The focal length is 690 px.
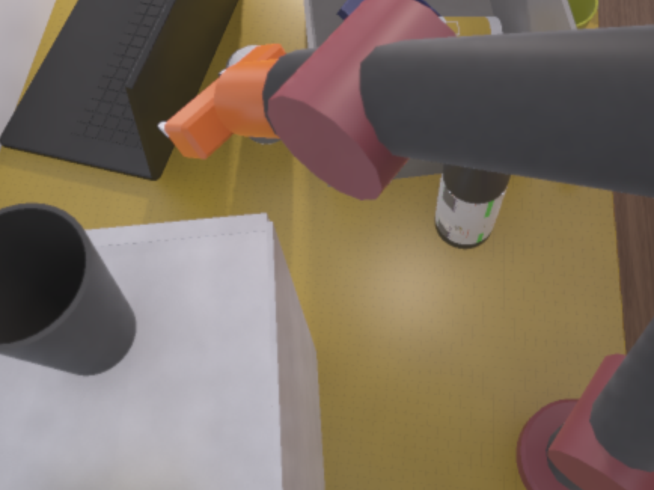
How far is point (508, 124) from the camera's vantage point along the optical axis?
28.1cm

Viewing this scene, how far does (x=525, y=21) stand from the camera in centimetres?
79.3

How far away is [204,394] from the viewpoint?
415 mm

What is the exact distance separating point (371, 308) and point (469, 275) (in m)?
0.119

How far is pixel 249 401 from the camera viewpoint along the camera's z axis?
411 mm

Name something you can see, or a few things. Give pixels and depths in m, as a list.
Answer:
- cup (32,290): 0.407 m
- bottle (467,205): 0.702 m
- laptop (110,41): 0.951 m

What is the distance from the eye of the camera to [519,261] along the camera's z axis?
793 millimetres

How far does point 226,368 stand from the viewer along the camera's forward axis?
420 mm

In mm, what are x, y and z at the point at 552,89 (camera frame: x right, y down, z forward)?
(87, -60, 260)

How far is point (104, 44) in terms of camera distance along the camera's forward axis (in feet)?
3.115

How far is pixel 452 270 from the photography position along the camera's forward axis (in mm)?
794

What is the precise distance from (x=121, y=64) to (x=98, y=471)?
2.189 feet

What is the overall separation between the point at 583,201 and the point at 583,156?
1.963 ft

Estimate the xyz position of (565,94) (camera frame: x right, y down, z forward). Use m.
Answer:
(0.090, -0.057, 0.255)
